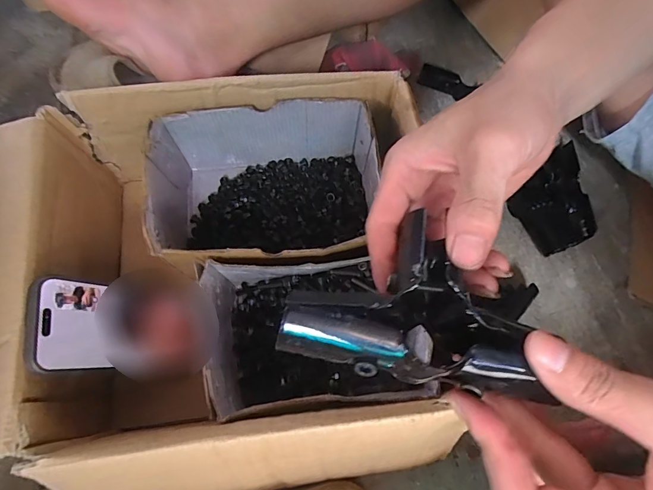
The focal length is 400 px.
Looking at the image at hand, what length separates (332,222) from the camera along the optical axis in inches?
16.92

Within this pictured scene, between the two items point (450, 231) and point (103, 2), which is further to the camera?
point (103, 2)

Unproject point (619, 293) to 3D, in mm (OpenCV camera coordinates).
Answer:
(327, 54, 441)

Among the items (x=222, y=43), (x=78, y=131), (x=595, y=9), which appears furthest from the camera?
(x=222, y=43)

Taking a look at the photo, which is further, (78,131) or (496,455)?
(78,131)

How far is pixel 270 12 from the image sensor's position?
1.359 feet

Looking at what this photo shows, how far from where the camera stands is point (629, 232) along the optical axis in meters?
0.467

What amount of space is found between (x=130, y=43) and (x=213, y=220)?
20.7 centimetres

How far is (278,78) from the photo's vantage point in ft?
1.199

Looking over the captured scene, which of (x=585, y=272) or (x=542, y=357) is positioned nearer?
(x=542, y=357)

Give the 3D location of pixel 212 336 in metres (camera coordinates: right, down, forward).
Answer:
(-0.112, 0.090, 0.389)

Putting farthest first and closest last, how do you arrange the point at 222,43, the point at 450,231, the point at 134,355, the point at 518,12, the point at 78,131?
the point at 518,12 → the point at 222,43 → the point at 78,131 → the point at 134,355 → the point at 450,231

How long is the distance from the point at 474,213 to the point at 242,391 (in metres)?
0.286

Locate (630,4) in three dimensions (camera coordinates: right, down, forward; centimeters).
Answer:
(20.0, -15.8, 26.0)

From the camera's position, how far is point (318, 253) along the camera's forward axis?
0.336m

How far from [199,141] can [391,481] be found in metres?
0.383

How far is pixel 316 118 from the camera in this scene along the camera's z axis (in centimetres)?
40.5

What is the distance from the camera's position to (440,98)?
1.716 feet

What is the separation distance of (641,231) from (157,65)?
592 millimetres

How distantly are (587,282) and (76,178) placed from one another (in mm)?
548

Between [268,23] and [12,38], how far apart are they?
1.308 ft

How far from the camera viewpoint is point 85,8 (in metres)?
0.407

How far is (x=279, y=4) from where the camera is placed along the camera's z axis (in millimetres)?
409
